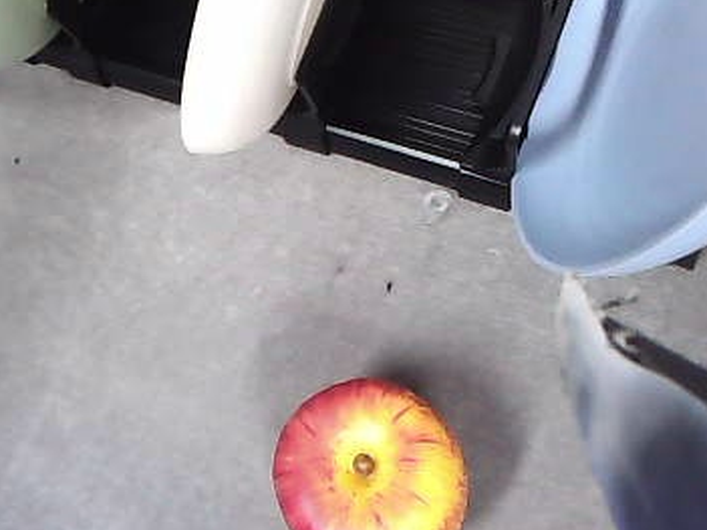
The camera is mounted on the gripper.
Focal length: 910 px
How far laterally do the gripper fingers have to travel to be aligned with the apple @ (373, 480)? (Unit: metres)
0.043 metres right
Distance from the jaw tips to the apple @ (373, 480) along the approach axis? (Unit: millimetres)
145 millimetres
